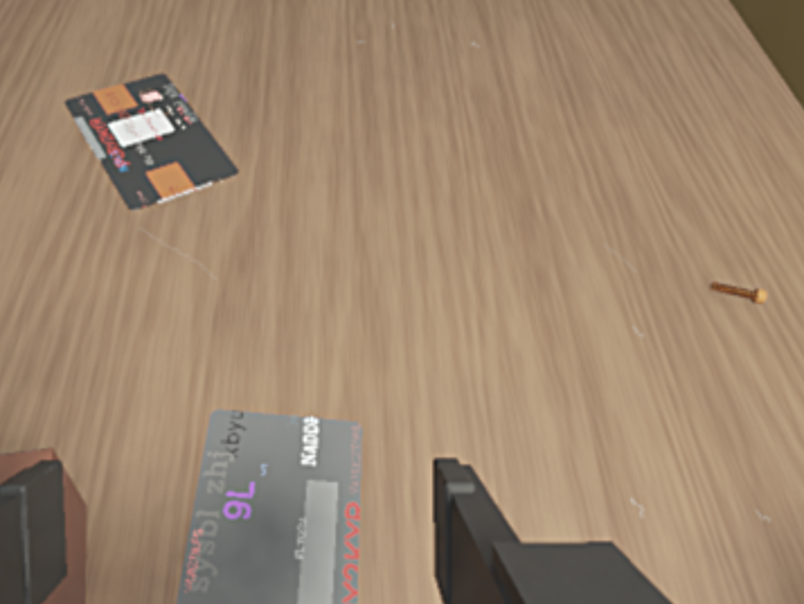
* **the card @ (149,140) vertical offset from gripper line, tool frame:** up: 0.113 m
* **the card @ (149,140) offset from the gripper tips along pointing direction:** 0.179 m
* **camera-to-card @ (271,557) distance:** 0.208 m
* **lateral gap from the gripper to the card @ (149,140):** left: 0.071 m
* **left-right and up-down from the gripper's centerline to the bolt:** right: 0.189 m, then up: 0.043 m
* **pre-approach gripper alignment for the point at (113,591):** left: 0.048 m, then down: 0.043 m
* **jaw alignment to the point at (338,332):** right: 0.019 m, then up: 0.028 m
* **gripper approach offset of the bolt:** 0.148 m
